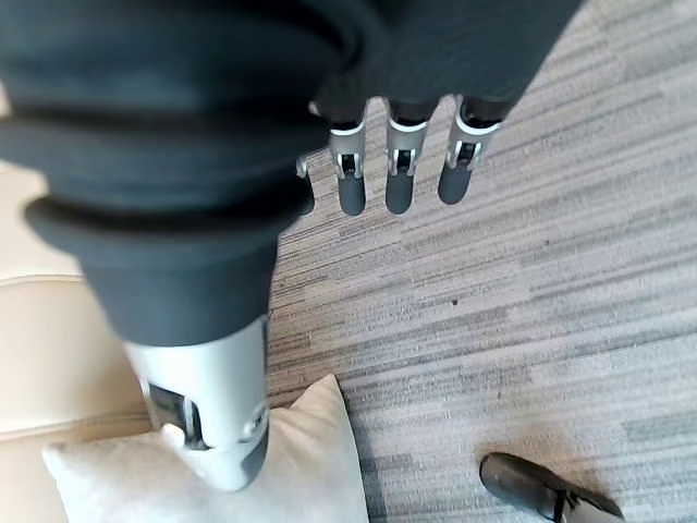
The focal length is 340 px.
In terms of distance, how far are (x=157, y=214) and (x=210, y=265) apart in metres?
0.010

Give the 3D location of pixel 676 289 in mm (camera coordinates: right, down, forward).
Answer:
(506, 13, 505)

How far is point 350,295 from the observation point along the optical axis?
689 mm

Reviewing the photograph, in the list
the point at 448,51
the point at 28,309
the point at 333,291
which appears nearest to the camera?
the point at 448,51

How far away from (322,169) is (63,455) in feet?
2.169

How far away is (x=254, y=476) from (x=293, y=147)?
121 mm

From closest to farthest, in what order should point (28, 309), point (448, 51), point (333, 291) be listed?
point (448, 51), point (28, 309), point (333, 291)

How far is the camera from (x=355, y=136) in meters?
0.124

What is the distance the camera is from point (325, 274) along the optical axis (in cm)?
72.3

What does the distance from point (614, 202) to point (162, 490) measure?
75.5 centimetres

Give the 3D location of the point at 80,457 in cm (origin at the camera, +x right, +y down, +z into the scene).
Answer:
(-27.5, 19.2, 37.5)

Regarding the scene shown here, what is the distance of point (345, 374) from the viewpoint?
658 mm

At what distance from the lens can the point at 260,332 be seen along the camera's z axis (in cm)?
7.2

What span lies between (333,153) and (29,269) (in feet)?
1.709

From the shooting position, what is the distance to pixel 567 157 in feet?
1.965

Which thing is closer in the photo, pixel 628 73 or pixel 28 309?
pixel 28 309

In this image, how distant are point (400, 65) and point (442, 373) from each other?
1.974 ft

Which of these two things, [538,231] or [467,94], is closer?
[467,94]

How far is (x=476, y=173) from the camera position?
25.62 inches

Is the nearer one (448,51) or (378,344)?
(448,51)

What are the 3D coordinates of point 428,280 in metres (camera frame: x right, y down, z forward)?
(0.177, 0.001, 0.639)

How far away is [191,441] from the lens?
3.26 inches

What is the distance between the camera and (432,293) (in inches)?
24.85
